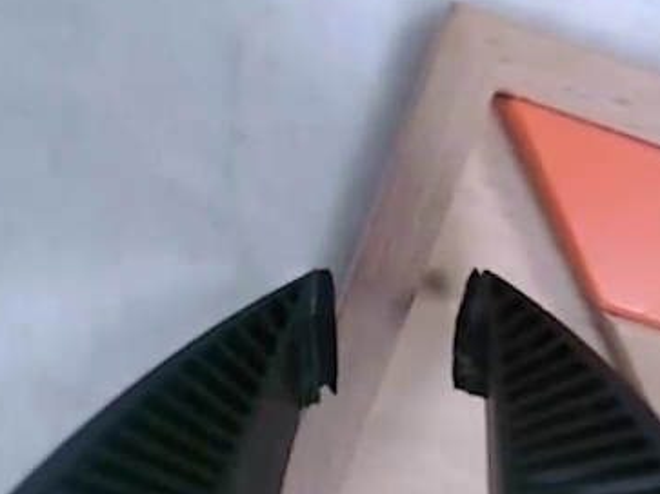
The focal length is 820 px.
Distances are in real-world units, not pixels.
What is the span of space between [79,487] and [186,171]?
54mm

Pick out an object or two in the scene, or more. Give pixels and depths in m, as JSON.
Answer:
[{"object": "wooden tray", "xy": [644, 93], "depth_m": 0.111}]

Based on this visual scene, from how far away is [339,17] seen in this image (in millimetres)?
118

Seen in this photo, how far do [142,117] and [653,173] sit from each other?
0.247 ft

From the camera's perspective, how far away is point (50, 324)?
0.438 ft

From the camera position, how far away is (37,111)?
0.12m

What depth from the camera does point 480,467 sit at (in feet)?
0.44

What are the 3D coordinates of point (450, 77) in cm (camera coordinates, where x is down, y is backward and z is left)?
(-2.4, -11.3, -1.7)

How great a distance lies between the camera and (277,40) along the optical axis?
0.392 feet

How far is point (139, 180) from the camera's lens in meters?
0.13

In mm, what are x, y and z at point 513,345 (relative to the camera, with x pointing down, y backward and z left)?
(12, -103, -23)

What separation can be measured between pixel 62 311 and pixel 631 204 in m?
0.09

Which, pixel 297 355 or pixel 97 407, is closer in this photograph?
pixel 297 355

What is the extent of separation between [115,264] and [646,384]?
8.3 cm

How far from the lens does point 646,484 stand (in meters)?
0.08

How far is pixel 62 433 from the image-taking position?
139 mm
